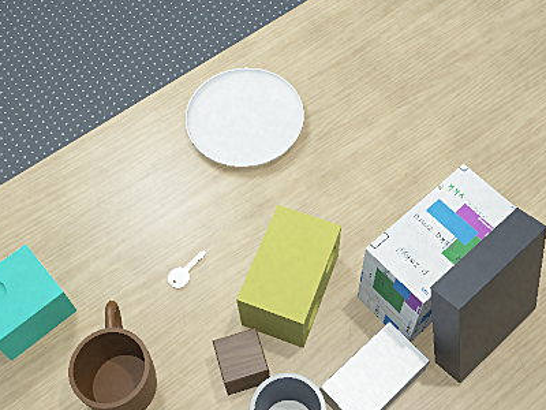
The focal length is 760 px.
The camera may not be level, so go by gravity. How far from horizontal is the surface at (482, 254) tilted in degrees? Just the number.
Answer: 14
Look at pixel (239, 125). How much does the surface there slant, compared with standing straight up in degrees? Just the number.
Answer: 90
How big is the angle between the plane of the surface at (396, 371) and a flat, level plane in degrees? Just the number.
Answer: 0
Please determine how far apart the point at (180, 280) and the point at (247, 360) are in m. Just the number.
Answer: 0.133
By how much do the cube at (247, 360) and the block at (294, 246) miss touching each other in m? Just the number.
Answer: 0.010
